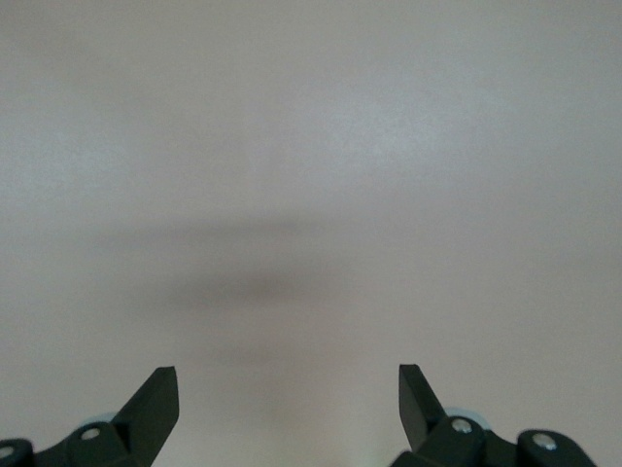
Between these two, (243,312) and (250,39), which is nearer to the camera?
(250,39)

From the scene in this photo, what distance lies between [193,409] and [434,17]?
72.8cm

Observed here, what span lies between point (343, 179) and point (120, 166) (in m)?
0.347

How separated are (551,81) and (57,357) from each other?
0.901 meters

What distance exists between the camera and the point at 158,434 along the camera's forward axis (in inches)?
5.17

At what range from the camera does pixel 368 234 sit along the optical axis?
58.5cm

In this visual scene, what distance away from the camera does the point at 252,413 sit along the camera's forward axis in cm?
64.6

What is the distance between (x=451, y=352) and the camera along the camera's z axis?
61.3 cm

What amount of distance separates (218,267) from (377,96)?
35.8cm

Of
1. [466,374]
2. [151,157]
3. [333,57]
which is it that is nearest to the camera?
[333,57]

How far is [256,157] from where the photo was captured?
57.2 cm

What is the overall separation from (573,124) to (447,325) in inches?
13.96

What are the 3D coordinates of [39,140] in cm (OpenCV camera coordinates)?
(-42.7, -14.7, 58.0)

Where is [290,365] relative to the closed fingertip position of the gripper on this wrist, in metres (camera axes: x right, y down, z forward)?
(-0.028, 0.158, 0.464)

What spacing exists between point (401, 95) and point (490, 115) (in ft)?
0.436

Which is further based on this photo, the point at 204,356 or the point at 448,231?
the point at 204,356

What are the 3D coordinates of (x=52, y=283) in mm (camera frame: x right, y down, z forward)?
(-433, 81, 619)

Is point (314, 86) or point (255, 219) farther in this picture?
point (255, 219)

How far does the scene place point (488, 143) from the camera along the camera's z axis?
55.5cm

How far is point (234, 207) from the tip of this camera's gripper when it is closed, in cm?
44.9

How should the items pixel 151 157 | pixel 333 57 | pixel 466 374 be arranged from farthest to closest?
1. pixel 466 374
2. pixel 151 157
3. pixel 333 57

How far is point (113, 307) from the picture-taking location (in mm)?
623

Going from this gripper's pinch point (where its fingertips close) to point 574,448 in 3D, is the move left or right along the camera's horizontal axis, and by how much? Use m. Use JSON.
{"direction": "right", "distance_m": 0.077}

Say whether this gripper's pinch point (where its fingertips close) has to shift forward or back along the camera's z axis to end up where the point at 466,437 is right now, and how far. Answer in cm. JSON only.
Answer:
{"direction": "back", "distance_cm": 6.5}

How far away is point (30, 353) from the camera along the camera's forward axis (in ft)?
2.108

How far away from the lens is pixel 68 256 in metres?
0.610

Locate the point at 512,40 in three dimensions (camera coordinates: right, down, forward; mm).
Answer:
(283, -276, 529)
